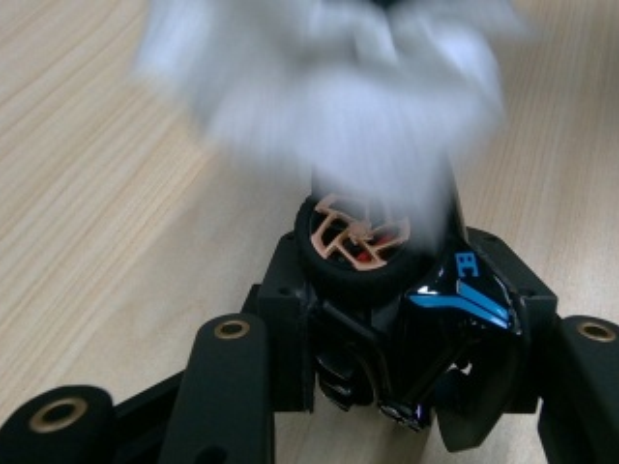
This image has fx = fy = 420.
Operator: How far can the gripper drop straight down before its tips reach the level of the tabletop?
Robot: around 2.5 cm
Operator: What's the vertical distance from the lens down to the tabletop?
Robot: around 12.7 cm
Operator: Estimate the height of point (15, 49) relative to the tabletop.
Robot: around 0.0 cm
